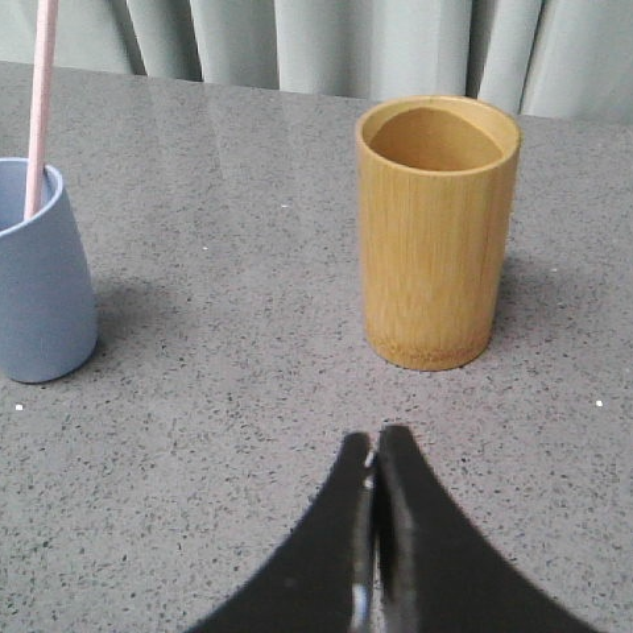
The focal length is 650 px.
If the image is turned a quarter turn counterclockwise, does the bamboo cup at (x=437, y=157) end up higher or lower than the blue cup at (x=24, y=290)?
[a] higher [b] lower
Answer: [a] higher
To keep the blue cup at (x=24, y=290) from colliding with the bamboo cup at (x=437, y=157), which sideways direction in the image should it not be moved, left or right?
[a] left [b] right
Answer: [b] right
